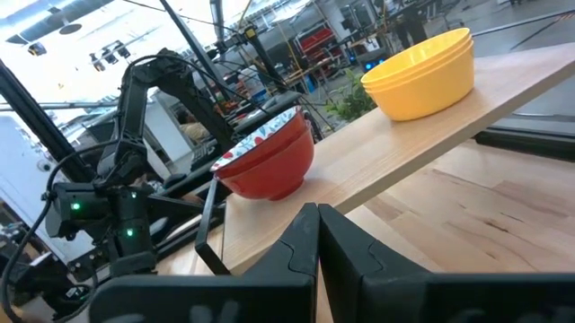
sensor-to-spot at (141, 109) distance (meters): 0.55
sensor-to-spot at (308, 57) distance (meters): 3.76
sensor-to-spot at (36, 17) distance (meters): 2.65
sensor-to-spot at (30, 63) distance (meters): 3.08
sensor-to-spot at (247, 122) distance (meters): 1.23
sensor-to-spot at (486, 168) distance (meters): 0.42
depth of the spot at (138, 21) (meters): 3.33
